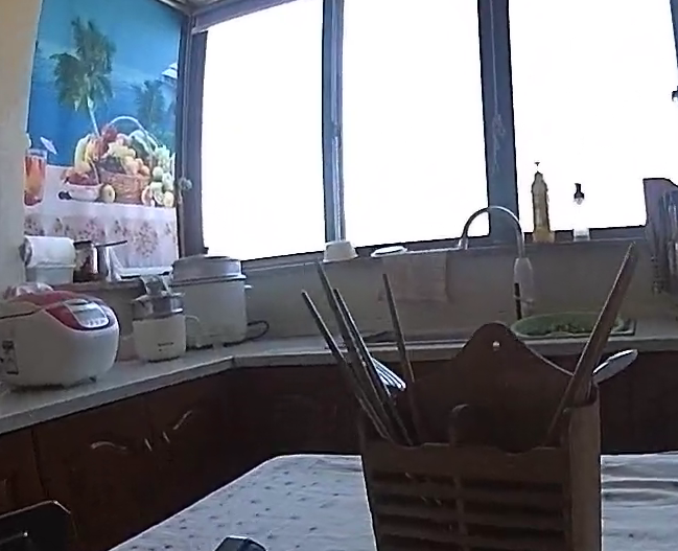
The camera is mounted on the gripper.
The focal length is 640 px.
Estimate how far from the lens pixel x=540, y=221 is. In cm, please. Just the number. 195.0
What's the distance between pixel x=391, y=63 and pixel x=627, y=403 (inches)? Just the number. 63.9
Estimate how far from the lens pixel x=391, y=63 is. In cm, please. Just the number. 241.5
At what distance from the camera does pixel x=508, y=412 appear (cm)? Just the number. 41.1
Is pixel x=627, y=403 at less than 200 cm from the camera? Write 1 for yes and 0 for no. 1
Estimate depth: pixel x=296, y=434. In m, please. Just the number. 1.712
